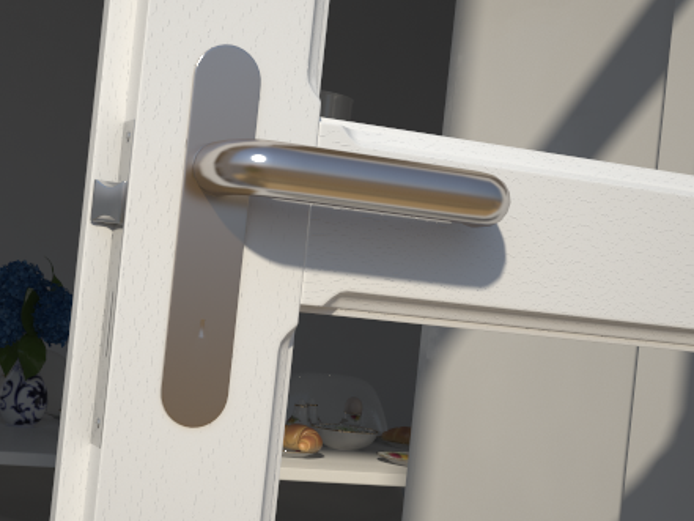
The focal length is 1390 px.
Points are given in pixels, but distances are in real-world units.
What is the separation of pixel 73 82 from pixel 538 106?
181 inches

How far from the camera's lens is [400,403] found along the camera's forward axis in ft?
21.9

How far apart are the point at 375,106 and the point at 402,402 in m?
1.41

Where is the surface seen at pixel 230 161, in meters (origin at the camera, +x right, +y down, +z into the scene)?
(-0.06, -0.05, 0.75)

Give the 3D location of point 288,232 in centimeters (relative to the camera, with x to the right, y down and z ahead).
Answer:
(-3, -2, 81)

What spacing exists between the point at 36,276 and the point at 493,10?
1.49 metres

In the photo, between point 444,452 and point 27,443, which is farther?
point 27,443

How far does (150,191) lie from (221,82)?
2.9 inches

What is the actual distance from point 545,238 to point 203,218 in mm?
228

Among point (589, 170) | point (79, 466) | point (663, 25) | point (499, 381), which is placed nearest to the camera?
point (79, 466)

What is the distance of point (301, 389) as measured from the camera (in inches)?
154

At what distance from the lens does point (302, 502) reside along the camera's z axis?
3838 mm

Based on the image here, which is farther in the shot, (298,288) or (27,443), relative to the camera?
(27,443)

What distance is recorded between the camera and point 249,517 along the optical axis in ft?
2.64

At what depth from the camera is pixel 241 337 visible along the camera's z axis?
80 centimetres

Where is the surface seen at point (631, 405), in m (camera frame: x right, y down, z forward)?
(0.28, 0.14, 1.41)

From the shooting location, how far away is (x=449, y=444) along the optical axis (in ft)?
5.68

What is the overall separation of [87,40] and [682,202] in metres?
5.33

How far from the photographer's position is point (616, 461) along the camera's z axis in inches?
56.2

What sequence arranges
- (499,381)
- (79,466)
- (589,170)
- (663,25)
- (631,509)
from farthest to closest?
(499,381)
(663,25)
(631,509)
(589,170)
(79,466)

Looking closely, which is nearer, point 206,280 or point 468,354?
point 206,280

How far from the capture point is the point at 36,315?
2.89 meters

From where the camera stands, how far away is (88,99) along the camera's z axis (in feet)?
19.7
